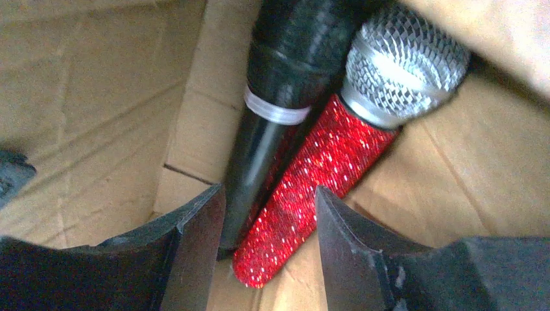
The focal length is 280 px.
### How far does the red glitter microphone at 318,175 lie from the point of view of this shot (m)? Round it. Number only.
0.16

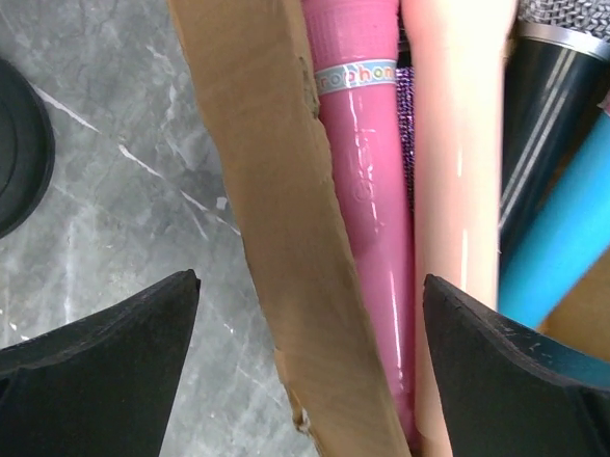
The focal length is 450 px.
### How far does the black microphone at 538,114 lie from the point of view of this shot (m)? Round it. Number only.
0.18

